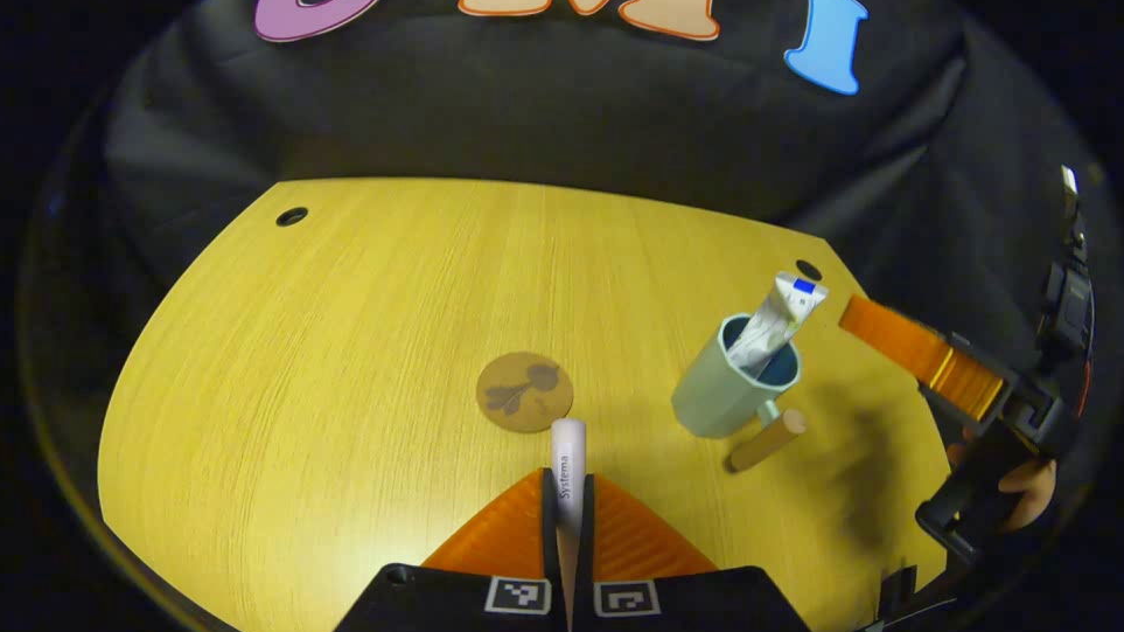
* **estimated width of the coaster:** 8.4 centimetres.
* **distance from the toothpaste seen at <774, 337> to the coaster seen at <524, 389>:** 21.3 centimetres.
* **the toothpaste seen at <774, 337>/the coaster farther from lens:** The coaster.
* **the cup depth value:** 27.2 centimetres.
